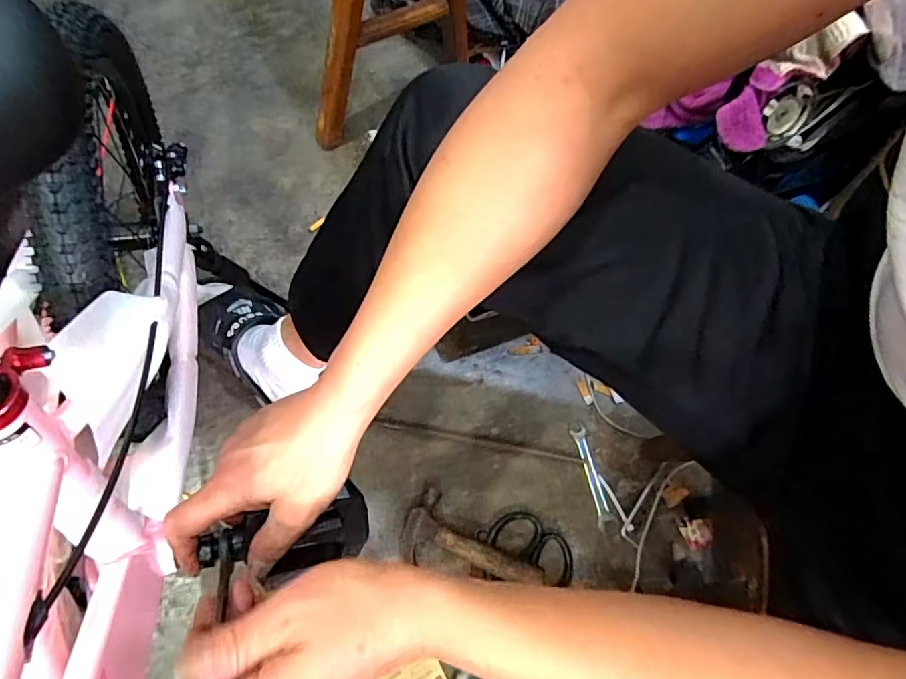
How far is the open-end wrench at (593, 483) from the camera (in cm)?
71.8
